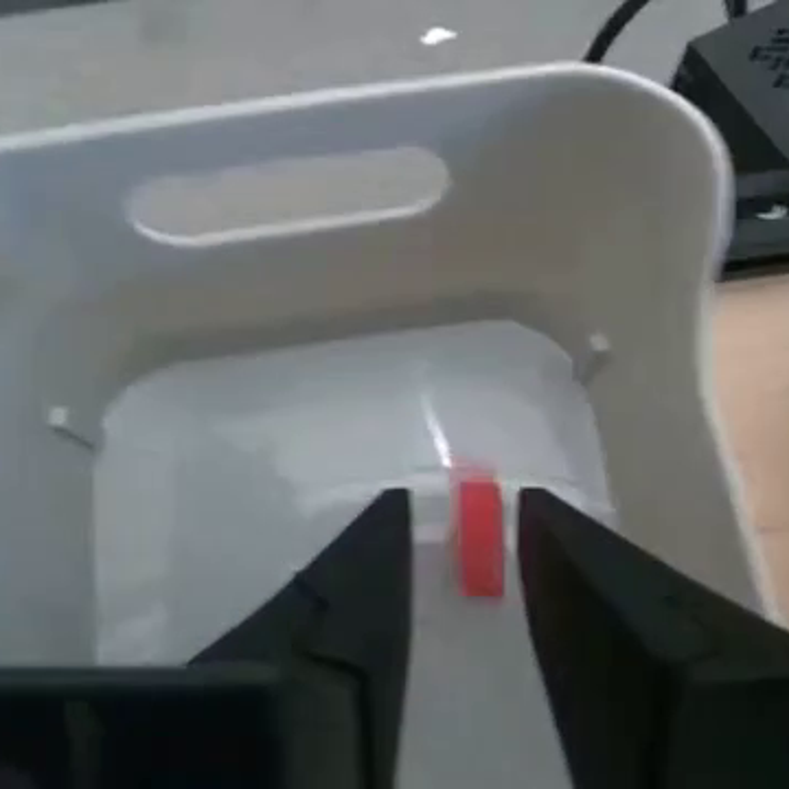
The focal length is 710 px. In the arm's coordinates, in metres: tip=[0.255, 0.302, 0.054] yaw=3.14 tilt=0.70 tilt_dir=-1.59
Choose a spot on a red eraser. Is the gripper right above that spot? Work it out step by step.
Red eraser: pixel (476, 489)
Going straight down, the gripper lands at: (445, 567)
Error right in the picture ≈ 0.007 m
Error up in the picture ≈ 0.016 m
Picture right, in the arm's axes = (cos(yaw), sin(yaw)) = (cos(3.14), sin(3.14)) = (-1.000, 0.002)
Picture up, in the arm's axes = (-sin(yaw), cos(yaw)) = (-0.002, -1.000)
Move = error right * picture right + error up * picture up = 0.007 * (-1.000, 0.002) + 0.016 * (-0.002, -1.000) = (-0.007, -0.016) m
Target = tip + move = (0.255, 0.302) + (-0.007, -0.016) = (0.248, 0.286) m
Distance to move = sqrt((-0.007)^2 + (-0.016)^2) = 0.017 m
Lined up (within 0.02 m)? 0.017 < 0.02, so yes
